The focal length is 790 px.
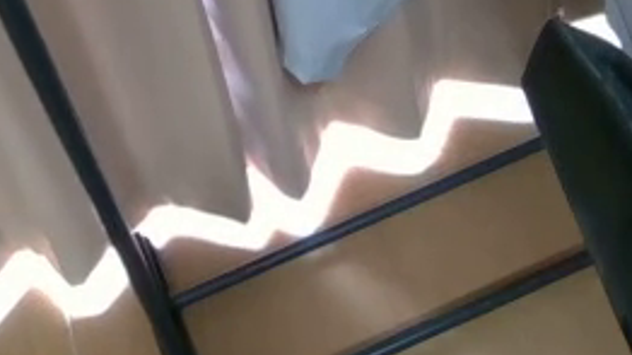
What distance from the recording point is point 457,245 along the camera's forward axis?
1.037 m

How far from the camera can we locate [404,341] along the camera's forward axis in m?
0.966

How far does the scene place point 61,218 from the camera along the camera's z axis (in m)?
0.951

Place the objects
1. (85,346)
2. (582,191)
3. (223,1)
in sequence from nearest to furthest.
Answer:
(582,191) → (223,1) → (85,346)

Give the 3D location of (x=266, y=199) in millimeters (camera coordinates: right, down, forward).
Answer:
(-68, 28, 1050)

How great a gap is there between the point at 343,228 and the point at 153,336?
28.1cm

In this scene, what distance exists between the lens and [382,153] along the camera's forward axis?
1067mm

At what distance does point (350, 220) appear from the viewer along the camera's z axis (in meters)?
1.061

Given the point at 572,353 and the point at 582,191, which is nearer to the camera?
the point at 582,191

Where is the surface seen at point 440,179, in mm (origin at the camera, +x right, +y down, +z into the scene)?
(158, 1, 1080)

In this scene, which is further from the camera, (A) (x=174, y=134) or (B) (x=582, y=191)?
(A) (x=174, y=134)

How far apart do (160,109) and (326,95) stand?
202 mm

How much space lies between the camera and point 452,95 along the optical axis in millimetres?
1040

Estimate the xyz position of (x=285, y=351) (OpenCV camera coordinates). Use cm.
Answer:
(-4.1, 20.7, 97.6)

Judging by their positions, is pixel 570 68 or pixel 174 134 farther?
pixel 174 134

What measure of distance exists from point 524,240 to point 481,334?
0.453 ft

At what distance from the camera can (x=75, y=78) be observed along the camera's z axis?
0.805 metres

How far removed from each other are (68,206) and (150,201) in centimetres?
10.2

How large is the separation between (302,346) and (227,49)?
36.9 centimetres

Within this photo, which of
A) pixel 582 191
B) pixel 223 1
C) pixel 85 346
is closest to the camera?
pixel 582 191

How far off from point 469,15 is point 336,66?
0.603 ft

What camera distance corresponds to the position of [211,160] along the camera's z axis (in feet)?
3.208

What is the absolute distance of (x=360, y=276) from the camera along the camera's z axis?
3.362ft
